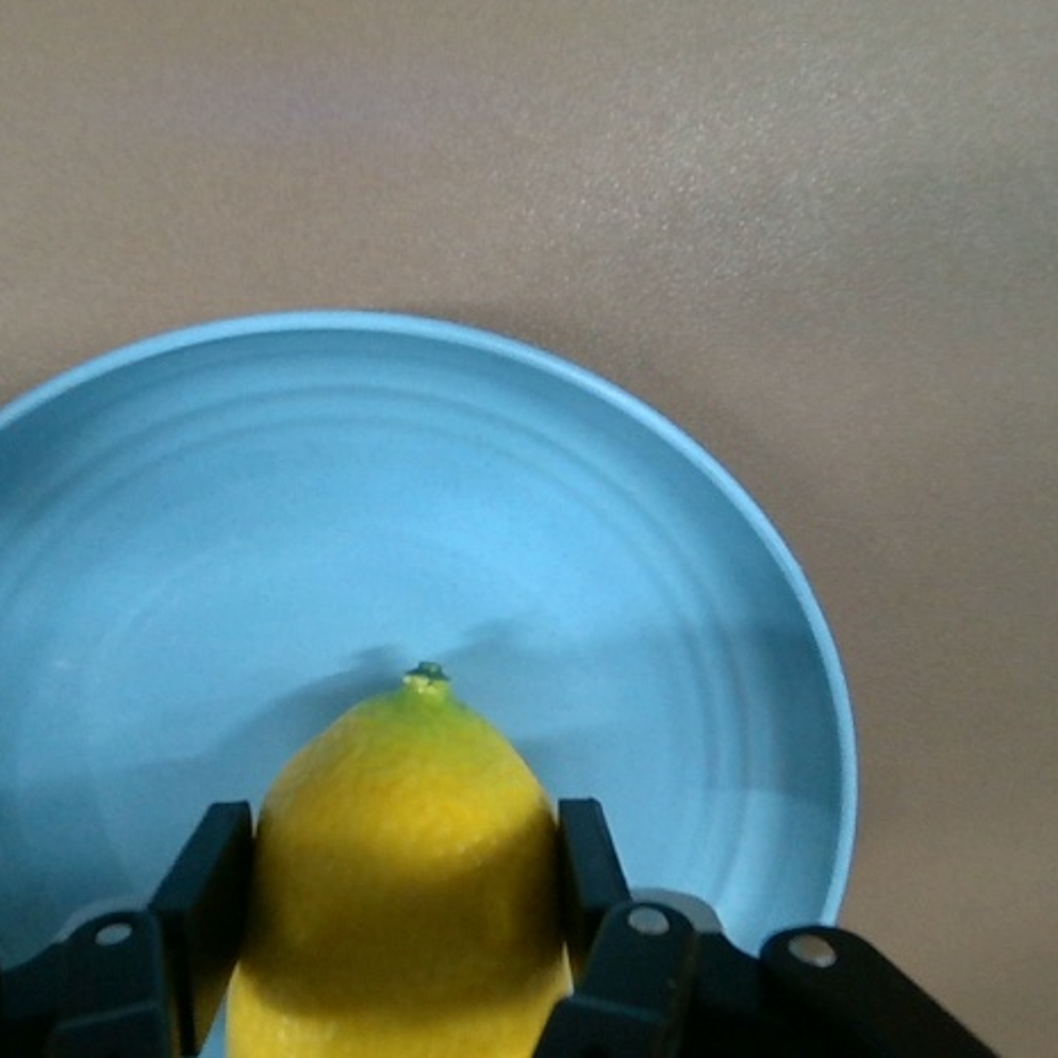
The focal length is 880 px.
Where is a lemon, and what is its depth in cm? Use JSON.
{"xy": [403, 938], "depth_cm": 12.6}
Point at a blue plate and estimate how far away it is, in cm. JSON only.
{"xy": [201, 544], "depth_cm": 16.1}
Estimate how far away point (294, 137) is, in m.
0.157
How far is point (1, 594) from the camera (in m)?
0.154
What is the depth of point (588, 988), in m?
0.096
